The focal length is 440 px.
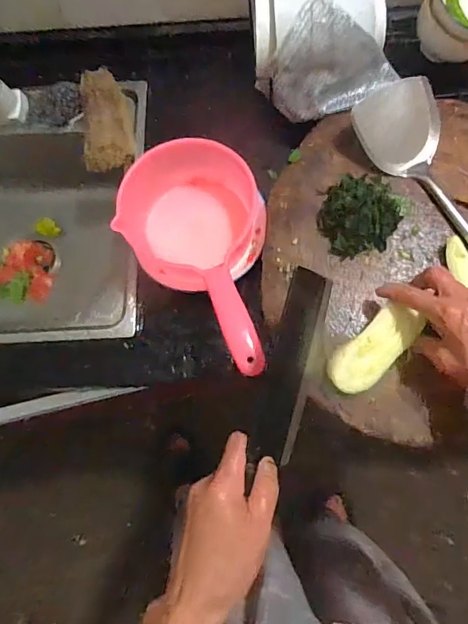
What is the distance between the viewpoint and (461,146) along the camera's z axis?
1.716 feet

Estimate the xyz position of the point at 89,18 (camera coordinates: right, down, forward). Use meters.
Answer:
(-0.236, -0.482, 0.672)

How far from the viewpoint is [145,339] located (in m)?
0.614

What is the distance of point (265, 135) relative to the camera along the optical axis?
28.39 inches

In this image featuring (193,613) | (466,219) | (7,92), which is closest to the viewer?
(193,613)

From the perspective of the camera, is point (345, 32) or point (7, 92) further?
point (7, 92)

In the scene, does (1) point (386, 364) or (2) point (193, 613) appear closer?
(2) point (193, 613)

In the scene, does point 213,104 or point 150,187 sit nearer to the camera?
point 150,187

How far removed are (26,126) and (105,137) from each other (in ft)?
0.548

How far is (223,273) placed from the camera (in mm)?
497

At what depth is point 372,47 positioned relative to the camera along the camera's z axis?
0.512 meters

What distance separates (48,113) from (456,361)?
707 millimetres

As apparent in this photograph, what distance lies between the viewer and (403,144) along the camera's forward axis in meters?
0.515

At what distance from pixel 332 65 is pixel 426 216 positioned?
8.94 inches

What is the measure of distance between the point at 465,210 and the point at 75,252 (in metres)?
0.663

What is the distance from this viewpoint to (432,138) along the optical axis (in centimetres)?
52.1

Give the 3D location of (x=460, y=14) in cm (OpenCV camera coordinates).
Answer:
(29.7, -38.8, 51.1)

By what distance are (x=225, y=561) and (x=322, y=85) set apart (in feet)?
1.728

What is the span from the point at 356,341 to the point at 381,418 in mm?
87

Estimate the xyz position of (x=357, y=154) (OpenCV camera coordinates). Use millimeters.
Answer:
(163, -208, 549)

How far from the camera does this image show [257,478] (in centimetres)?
39.0

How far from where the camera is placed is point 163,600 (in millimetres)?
353

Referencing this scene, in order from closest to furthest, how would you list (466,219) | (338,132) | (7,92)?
(466,219)
(338,132)
(7,92)
